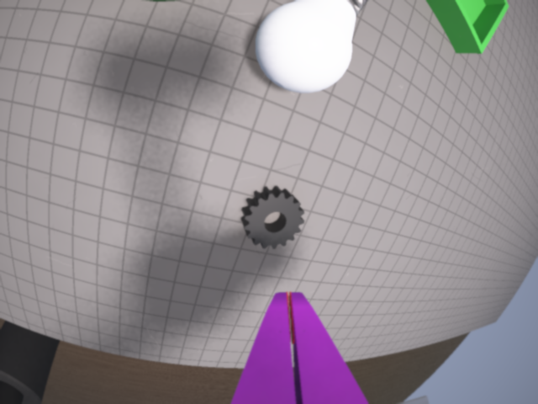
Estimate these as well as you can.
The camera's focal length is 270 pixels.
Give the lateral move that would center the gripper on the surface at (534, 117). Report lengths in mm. Right by 360 millimetres.
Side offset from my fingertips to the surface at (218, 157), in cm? Left by 3.6 centimetres.
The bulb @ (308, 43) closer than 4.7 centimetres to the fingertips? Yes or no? No.
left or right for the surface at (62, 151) Left.
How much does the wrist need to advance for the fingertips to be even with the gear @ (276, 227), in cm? Approx. 5.8 centimetres.
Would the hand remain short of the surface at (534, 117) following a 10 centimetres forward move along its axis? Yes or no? Yes.
